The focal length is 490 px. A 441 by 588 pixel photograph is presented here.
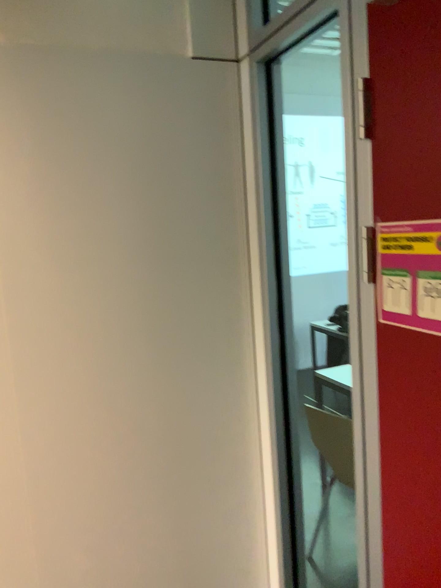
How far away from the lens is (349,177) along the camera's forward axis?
107cm

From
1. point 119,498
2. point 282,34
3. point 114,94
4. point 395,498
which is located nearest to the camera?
point 395,498

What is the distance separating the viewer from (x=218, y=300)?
1556 millimetres

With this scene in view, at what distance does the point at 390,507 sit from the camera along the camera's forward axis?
1.07 meters

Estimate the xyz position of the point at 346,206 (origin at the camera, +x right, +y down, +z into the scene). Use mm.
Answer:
(286, -181, 1097)

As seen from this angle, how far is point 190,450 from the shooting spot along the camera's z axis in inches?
61.4

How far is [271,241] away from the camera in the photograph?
152 cm

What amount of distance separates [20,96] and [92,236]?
1.34ft

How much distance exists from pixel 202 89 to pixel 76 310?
76cm

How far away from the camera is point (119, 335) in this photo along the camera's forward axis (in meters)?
1.44

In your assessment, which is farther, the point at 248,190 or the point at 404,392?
the point at 248,190

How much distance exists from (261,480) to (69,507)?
0.63 metres

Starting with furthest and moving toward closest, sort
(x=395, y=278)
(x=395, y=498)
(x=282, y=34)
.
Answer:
(x=282, y=34) > (x=395, y=498) > (x=395, y=278)

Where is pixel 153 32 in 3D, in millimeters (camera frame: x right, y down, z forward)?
(-191, -745, 1426)

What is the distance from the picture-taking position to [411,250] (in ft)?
3.03

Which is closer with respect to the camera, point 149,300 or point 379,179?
point 379,179

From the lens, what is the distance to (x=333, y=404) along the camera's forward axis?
1.70 metres

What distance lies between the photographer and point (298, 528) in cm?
164

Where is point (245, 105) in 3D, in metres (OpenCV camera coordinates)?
(0.08, -0.56, 1.51)

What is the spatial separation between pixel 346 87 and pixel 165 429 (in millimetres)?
1084

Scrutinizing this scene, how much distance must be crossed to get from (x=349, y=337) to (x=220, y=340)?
524mm

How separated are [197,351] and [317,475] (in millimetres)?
630

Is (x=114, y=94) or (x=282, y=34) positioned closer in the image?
(x=282, y=34)
